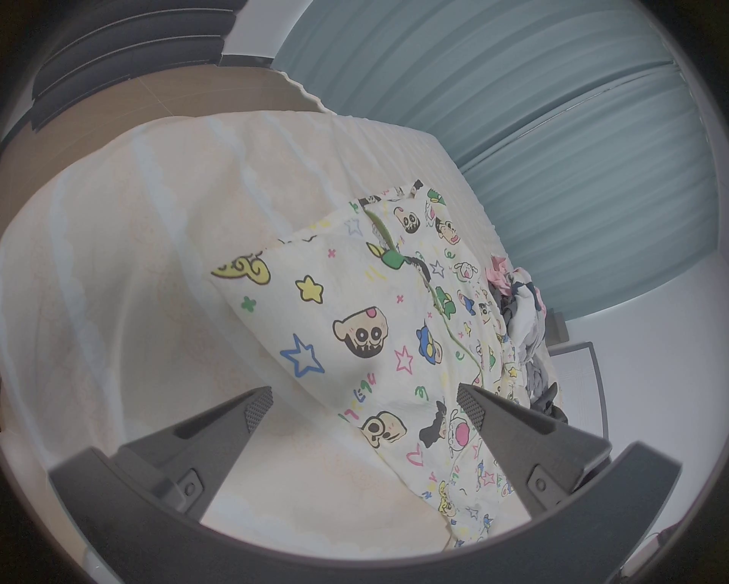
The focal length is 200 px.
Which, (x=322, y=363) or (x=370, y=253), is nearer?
(x=322, y=363)

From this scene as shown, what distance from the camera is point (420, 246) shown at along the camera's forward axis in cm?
28.0

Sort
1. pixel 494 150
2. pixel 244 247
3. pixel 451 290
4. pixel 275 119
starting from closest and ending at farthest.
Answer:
pixel 244 247, pixel 275 119, pixel 451 290, pixel 494 150

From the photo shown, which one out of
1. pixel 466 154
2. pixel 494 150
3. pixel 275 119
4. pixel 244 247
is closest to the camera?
pixel 244 247

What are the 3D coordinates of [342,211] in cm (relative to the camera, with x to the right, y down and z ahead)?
(-2.2, -8.2, 19.2)

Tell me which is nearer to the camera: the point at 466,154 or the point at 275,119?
the point at 275,119

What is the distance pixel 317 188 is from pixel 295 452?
217mm

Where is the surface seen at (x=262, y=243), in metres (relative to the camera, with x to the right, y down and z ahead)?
(-0.071, -0.034, 0.127)

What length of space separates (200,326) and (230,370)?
2.9 cm

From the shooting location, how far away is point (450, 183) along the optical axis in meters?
0.623

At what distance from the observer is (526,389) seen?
52.3 cm

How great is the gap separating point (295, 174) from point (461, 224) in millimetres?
476

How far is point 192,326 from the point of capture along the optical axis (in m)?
0.083

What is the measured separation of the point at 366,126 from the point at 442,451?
56.4 centimetres

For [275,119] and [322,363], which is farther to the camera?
[275,119]

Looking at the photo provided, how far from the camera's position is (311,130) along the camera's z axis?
0.219m

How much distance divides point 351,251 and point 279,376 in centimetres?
11.7

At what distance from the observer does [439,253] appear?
1.035 feet

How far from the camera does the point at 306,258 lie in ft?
0.450

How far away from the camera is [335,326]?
0.131 metres

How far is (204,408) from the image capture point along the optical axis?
0.073 metres

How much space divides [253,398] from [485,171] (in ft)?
4.843

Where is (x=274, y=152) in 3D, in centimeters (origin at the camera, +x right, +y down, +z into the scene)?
(-9.2, -14.2, 16.4)
